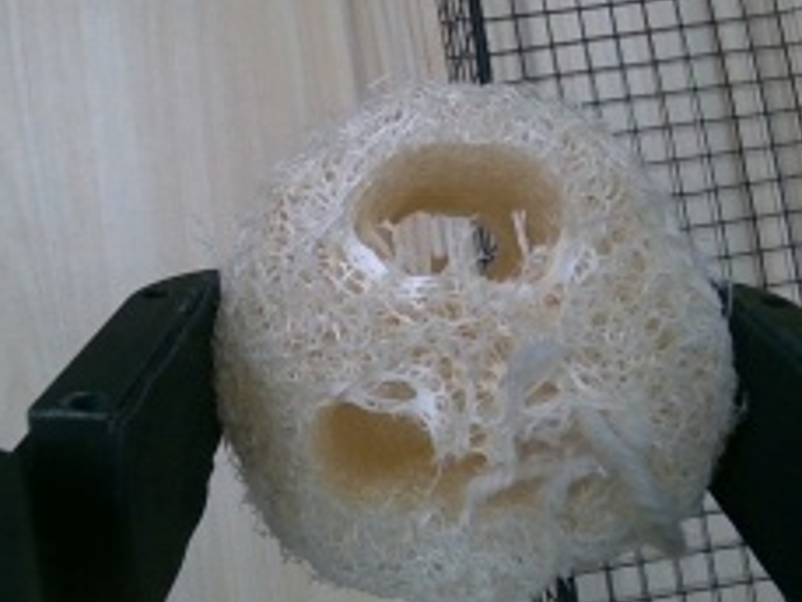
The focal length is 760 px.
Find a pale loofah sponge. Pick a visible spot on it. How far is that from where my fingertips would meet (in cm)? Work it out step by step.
Where the fingertips would meet: pixel (437, 310), depth ≈ 11.2 cm
Pale loofah sponge: pixel (478, 365), depth ≈ 7.8 cm
Forward = object depth − fingertip depth = 7.8 − 11.2 = -3.4 cm
Right of the fingertips ≈ 0.2 cm
Down from the fingertips ≈ 0.4 cm
Straight-line distance = √(forward² + right² + down²) = √((-3.4)² + 0.2² + 0.4²) = 3.4 cm
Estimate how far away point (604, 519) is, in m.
0.080
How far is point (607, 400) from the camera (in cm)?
7.8
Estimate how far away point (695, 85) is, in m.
0.292
